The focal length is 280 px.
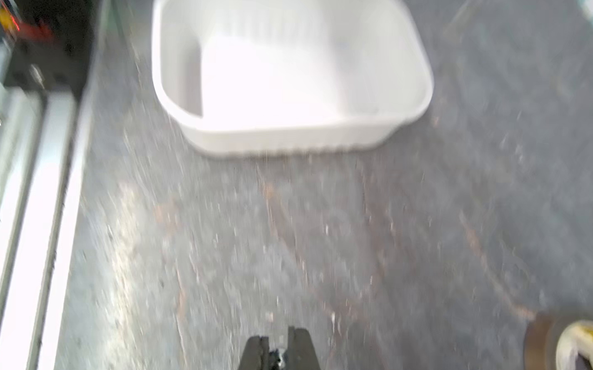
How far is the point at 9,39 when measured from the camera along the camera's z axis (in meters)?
0.269

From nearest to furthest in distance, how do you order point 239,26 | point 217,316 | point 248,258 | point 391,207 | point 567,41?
1. point 217,316
2. point 248,258
3. point 391,207
4. point 239,26
5. point 567,41

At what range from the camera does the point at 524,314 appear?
0.910 feet

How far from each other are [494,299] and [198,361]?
0.274m

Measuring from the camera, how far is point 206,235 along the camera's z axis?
0.244 m

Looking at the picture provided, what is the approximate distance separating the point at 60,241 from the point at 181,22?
222 mm

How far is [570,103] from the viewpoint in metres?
0.411

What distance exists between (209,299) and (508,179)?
34.6cm

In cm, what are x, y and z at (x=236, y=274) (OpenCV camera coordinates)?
(-5.2, 7.2, 23.7)

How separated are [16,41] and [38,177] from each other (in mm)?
140

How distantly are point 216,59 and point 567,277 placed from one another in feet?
1.412

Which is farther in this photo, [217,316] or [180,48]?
[180,48]

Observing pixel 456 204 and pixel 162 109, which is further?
pixel 456 204

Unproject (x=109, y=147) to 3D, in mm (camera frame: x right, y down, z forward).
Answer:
(-179, -34, 256)

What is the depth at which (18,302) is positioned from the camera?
0.194 m

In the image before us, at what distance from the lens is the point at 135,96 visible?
11.10 inches

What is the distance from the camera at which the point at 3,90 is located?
25.2 cm

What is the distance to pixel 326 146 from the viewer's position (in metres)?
0.286

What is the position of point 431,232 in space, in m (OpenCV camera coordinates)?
(0.134, 0.045, 0.292)

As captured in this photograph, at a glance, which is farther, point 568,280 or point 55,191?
point 568,280

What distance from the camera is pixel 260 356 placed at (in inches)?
3.19

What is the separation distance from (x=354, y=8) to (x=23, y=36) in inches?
13.71

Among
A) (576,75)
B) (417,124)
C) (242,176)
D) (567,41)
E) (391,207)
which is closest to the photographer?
(242,176)
